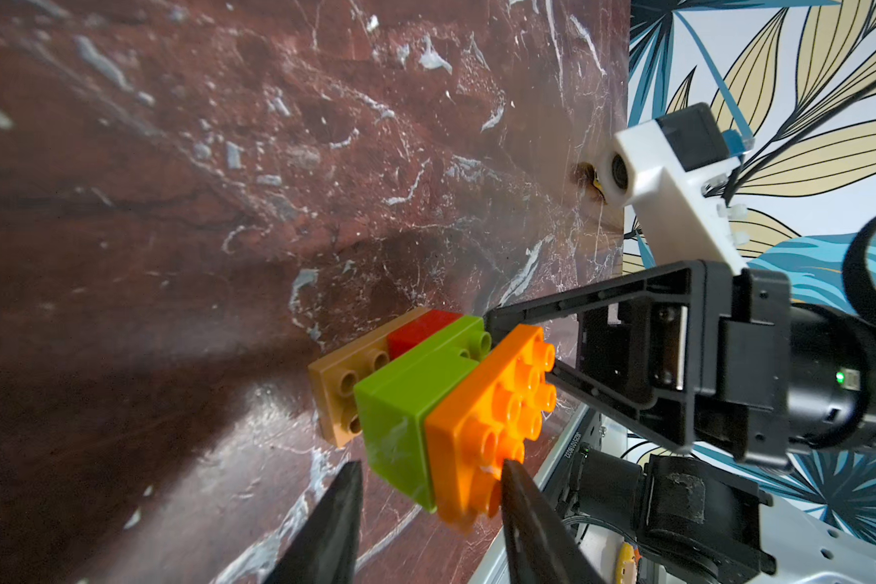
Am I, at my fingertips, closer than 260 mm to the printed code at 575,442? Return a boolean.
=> False
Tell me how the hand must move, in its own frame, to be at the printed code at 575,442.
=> 167 mm right, then 234 mm down, then 201 mm forward
